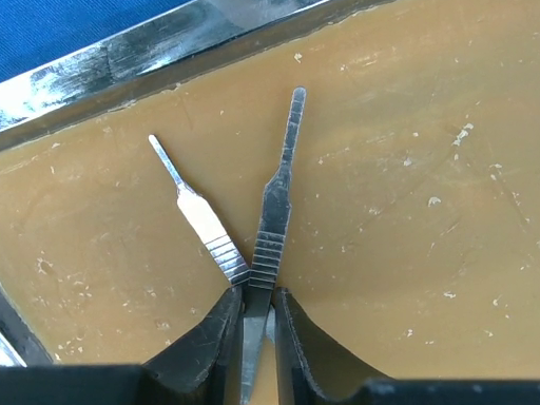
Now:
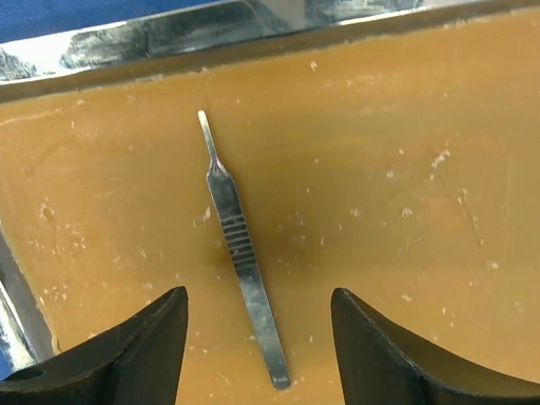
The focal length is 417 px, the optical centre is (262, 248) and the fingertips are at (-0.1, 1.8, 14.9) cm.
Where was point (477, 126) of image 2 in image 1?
[500, 88]
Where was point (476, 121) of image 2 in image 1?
[498, 84]
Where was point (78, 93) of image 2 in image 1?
[51, 136]
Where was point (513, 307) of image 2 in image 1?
out of view
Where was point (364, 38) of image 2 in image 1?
[350, 14]
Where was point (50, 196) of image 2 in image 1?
[45, 249]
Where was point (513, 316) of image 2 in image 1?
out of view
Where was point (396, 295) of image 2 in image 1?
[437, 294]
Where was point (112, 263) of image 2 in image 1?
[122, 307]
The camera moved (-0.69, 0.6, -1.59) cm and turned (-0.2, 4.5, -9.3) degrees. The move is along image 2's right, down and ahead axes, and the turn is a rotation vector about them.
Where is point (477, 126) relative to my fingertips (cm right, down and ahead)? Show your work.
Same point in image 1: (500, 88)
Lens distortion: small
Without the rotation = (500, 88) rotated by (0.2, -4.5, 9.3) degrees = (480, 129)
Parallax in x = 480 - 477 = 3 px, too small to triangulate
Depth by eye ≈ 14.3 cm
Right of the camera = (x - centre x) · depth / focal length = (477 - 262) · 14.3 / 417 = 7.4 cm
Down from the camera = (y - centre y) · depth / focal length = (126 - 248) · 14.3 / 417 = -4.2 cm
Offset = (right, down, depth) - fingertips = (7.4, -4.2, 14.3) - (-0.1, 1.8, 14.9) = (7.5, -6.0, -0.6) cm
Would closing now pinch that exact spot? no
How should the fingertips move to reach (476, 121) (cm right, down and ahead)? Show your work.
Same point in image 1: (498, 84)
Lens distortion: small
Without the rotation = (498, 84) rotated by (0.2, -4.5, 9.3) degrees = (479, 125)
Parallax in y = 125 - 121 = 4 px, too small to triangulate
Depth by eye ≈ 14.2 cm
Right of the camera = (x - centre x) · depth / focal length = (476 - 262) · 14.2 / 417 = 7.3 cm
Down from the camera = (y - centre y) · depth / focal length = (121 - 248) · 14.2 / 417 = -4.3 cm
Offset = (right, down, depth) - fingertips = (7.3, -4.3, 14.2) - (-0.1, 1.8, 14.9) = (7.4, -6.1, -0.7) cm
Would closing now pinch that exact spot? no
